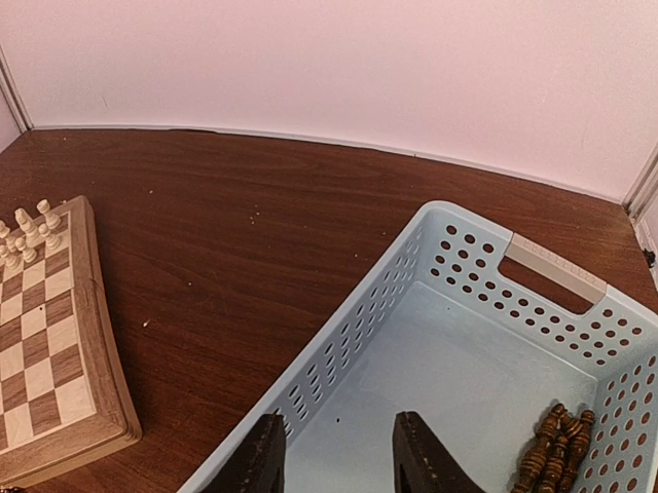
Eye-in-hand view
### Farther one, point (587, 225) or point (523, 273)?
Point (587, 225)

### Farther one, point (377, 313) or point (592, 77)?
Point (592, 77)

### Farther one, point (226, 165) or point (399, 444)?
Point (226, 165)

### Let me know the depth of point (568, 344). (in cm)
Approx. 22 cm

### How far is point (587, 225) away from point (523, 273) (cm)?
Approx. 21 cm

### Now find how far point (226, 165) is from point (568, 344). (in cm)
Approx. 40 cm

